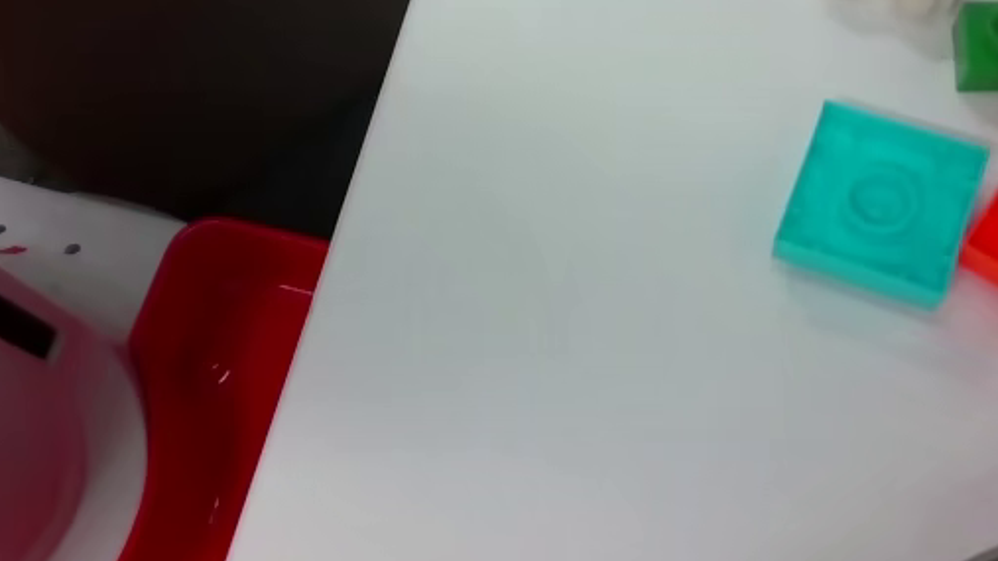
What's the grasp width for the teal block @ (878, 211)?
3.1cm.
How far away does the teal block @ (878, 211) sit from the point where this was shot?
22.2cm.
